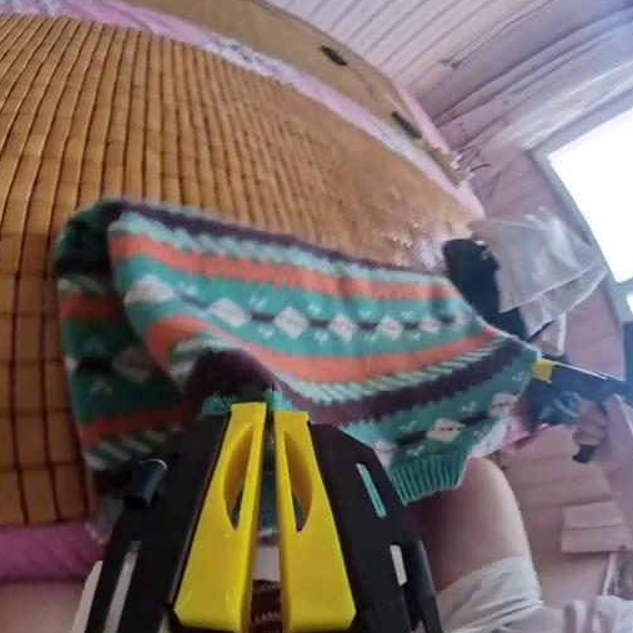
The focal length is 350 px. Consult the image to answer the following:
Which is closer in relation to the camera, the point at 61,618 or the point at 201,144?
the point at 61,618

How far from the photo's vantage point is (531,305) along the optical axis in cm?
76.4

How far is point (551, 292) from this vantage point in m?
0.775

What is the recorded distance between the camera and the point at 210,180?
438 millimetres

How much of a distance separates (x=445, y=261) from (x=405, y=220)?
157 mm

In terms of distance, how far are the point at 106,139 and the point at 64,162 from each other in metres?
0.070

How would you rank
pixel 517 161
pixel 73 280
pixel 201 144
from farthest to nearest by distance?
pixel 517 161 > pixel 201 144 > pixel 73 280

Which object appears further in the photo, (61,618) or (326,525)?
(61,618)

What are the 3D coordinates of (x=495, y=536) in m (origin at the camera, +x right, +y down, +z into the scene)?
(0.289, 0.318, 0.438)

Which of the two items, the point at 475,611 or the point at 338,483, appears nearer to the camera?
the point at 338,483

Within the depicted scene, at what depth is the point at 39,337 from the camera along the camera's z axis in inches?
8.64

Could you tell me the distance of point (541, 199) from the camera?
1.665m

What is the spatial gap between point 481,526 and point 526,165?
1926 millimetres

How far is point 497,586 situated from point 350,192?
70.3 cm

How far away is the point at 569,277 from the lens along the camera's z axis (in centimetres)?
75.8

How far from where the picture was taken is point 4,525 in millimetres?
147

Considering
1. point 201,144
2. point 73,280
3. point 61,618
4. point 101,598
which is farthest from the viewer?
point 201,144

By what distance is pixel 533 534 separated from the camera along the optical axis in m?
1.413

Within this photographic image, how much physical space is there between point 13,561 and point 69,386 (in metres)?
0.139

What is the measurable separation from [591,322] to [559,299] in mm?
933

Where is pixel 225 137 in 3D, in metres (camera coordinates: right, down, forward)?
(-0.128, -0.276, 0.501)

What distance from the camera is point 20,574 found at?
0.483 ft

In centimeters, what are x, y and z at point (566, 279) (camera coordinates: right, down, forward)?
(60.4, -12.2, 75.7)
